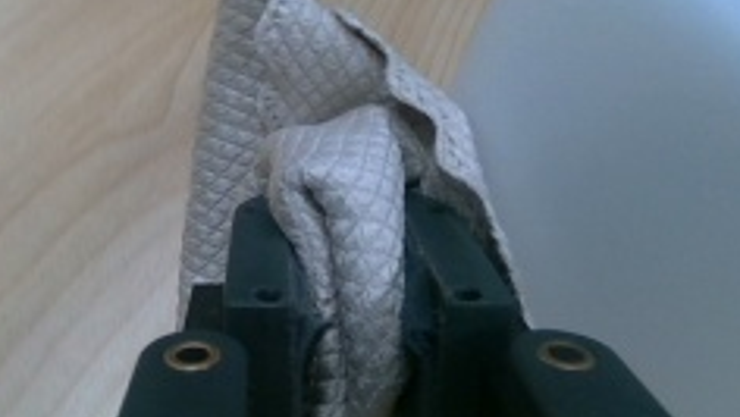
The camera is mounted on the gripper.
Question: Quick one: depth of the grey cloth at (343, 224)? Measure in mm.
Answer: Approximately 85 mm.

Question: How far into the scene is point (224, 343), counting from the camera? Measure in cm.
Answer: Approximately 7.0 cm.

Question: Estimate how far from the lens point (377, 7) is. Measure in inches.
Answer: Approximately 9.9 in.

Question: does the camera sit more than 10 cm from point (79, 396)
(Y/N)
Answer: Y.

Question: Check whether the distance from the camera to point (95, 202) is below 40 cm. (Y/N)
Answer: Y.

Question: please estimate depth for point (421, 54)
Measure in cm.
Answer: Approximately 24.2 cm.

